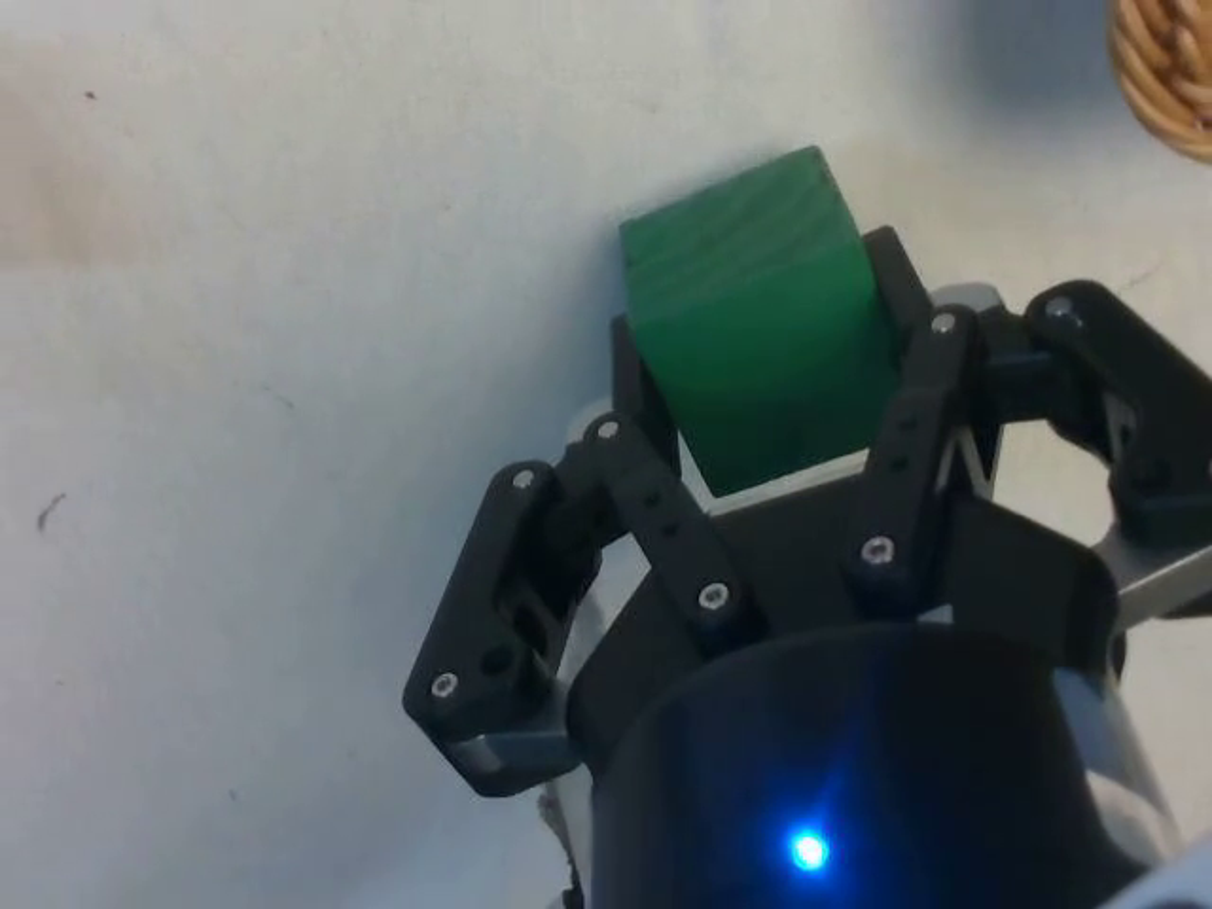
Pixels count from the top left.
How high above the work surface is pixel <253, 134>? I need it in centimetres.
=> 0.0 centimeters
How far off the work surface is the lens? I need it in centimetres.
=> 26.8 centimeters
